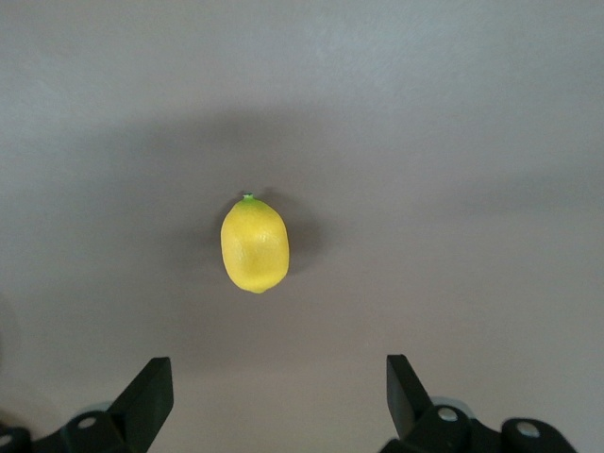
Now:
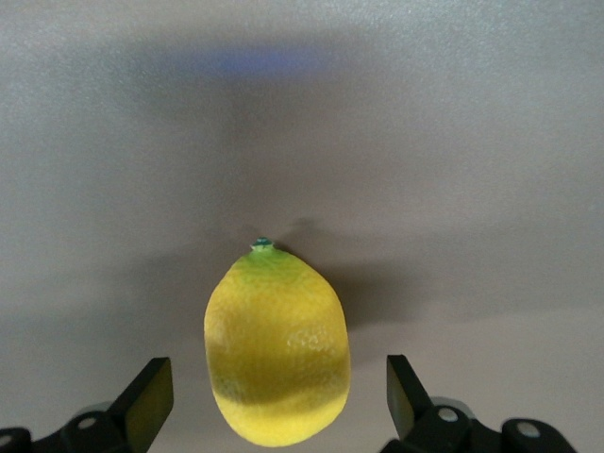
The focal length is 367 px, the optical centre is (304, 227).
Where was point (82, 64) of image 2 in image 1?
[173, 115]
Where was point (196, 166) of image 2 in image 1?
[221, 160]
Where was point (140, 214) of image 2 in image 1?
[191, 185]
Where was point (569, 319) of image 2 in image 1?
[403, 238]
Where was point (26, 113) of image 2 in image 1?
[143, 136]
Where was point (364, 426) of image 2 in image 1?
[307, 313]
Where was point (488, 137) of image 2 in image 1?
[349, 147]
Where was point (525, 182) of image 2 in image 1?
[368, 167]
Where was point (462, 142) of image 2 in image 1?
[339, 149]
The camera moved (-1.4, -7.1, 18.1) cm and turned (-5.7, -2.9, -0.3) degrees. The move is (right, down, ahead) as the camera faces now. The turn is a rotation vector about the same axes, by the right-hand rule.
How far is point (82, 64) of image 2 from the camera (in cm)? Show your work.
Same point in image 1: (173, 115)
Lens distortion: small
With the camera's turn undone = (173, 115) rotated by (5.7, 2.9, 0.3) degrees = (190, 75)
Shift in x = 190 − 82 = 108 px
Pixels from centre = 190 − 304 = -114 px
Depth = (focal length × move right − pixels from centre × move ahead) ÷ shift = (367 × (-1.4) − (-114) × 18.1) ÷ 108 = (-513.8 − (-2063.4)) ÷ 108 = 1549.6 ÷ 108 = 14.3 cm
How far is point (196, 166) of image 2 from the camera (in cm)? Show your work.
Same point in image 1: (221, 160)
Lens distortion: small
With the camera's turn undone = (221, 160) rotated by (5.7, 2.9, 0.3) degrees = (239, 122)
Shift in y = 122 − 166 = -44 px
Pixels from centre = 122 − 227 = -105 px
Depth = (focal length × move down − pixels from centre × move ahead) ÷ shift = (367 × (-7.1) − (-105) × 18.1) ÷ (-44) = (-2605.7 − (-1900.5)) ÷ (-44) = -705.2 ÷ (-44) = 16.0 cm
